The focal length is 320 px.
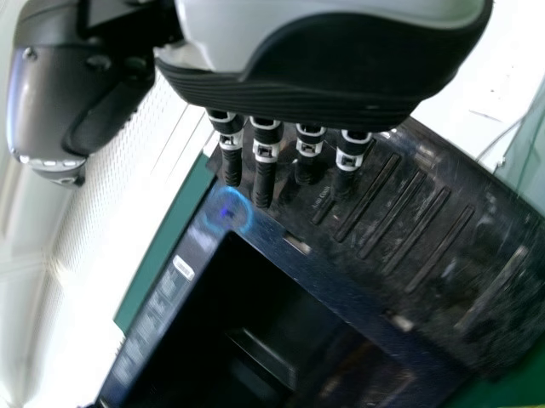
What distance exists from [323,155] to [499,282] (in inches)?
5.37

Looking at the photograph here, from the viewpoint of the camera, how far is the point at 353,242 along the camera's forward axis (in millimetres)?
192

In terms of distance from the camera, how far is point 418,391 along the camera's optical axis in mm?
211

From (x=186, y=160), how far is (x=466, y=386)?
686mm

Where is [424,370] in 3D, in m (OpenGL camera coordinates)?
(0.097, -0.129, -0.209)

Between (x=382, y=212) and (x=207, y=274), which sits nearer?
(x=382, y=212)

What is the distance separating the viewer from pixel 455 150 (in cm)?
17.6

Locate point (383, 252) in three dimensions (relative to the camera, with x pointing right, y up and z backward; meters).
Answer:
(0.053, -0.032, -0.187)

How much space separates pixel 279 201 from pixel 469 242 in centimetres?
12.1

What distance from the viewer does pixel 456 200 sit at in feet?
0.57

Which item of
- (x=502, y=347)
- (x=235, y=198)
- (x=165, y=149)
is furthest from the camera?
(x=165, y=149)

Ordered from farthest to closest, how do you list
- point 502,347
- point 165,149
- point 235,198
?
point 165,149
point 235,198
point 502,347

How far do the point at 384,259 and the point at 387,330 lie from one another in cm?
6.8

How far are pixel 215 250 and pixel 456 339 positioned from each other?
7.48 inches

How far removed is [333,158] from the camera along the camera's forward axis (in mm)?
195

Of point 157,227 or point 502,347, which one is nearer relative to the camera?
point 502,347

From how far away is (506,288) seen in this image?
0.550ft

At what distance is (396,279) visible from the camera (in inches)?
7.32

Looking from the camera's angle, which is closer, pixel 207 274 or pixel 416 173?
pixel 416 173

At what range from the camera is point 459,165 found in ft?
0.57

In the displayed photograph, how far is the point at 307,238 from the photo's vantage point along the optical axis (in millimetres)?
199

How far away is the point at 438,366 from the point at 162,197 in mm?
697

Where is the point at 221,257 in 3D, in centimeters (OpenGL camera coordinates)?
(-6.3, -5.0, -26.6)
